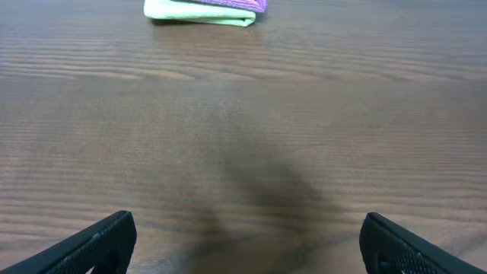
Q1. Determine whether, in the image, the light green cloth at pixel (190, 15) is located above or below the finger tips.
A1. above

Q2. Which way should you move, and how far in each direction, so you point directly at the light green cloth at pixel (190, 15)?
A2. 78 mm left; 74 mm up

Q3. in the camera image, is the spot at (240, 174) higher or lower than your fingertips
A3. higher

